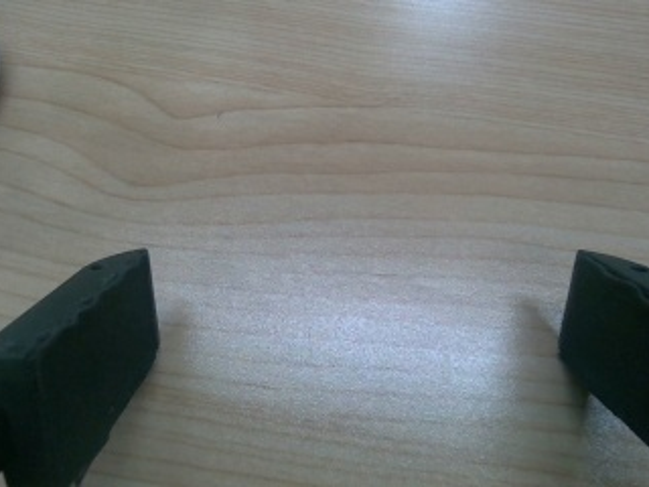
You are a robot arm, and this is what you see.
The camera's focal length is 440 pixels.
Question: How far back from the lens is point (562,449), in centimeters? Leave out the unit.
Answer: 9.1

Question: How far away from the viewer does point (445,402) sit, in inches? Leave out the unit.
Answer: 3.7

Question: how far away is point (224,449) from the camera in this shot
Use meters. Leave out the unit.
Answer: 0.090

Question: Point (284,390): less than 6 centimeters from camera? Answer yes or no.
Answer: no

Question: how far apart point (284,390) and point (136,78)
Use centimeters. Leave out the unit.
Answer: 10.6

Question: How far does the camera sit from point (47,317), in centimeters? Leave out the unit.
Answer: 6.2

